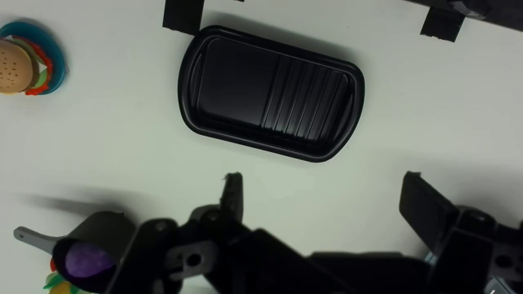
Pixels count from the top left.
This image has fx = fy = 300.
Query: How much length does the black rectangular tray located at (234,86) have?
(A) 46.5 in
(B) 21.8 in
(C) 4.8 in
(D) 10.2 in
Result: D
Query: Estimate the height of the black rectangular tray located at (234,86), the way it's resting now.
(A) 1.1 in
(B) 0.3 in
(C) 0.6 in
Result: A
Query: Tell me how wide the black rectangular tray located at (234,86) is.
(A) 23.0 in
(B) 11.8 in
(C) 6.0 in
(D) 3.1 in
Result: C
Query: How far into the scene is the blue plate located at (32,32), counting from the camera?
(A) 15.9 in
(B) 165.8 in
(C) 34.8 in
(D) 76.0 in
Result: A
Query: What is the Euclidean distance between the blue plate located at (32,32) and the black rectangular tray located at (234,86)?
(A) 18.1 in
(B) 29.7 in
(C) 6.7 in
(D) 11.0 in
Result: D
